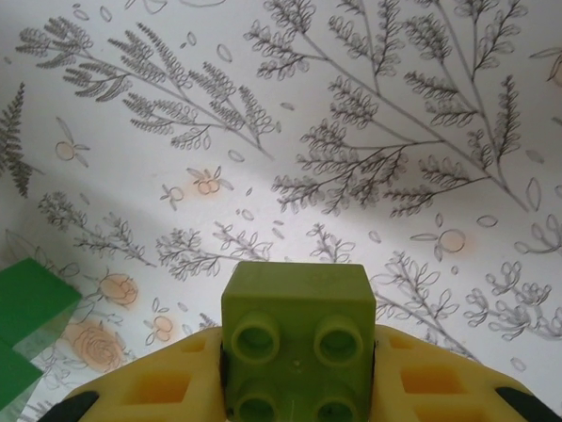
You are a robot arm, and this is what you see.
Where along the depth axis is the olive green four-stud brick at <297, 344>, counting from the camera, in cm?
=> approximately 8 centimeters
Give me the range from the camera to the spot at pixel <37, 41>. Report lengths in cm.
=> approximately 14 centimeters
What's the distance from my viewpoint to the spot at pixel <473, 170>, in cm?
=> approximately 12 centimeters
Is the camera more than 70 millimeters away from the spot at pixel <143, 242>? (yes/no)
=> yes
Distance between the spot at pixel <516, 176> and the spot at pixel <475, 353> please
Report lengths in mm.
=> approximately 72 millimeters
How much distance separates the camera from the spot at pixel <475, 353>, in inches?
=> approximately 6 inches
